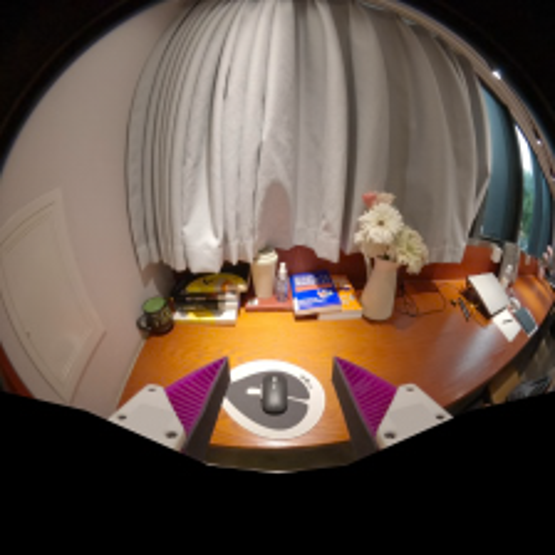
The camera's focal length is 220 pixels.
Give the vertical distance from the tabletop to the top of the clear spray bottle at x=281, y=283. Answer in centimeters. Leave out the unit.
14.1
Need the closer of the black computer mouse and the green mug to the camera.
black computer mouse
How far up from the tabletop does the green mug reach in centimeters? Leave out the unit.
10.0
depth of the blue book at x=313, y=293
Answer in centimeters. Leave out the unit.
71.6
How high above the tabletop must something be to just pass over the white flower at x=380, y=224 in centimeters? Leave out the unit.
36.2
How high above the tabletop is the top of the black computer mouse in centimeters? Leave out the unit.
3.5
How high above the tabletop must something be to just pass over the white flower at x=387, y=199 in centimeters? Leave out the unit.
39.5
